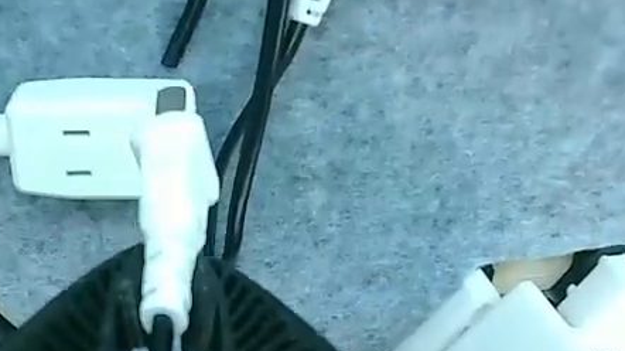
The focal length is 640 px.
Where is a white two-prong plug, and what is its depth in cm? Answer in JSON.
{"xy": [176, 190], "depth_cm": 12.4}
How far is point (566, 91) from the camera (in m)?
0.193
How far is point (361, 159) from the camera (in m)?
0.197
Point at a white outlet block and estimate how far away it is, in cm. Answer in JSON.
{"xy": [84, 139], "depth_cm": 16.3}
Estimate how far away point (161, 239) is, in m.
0.122
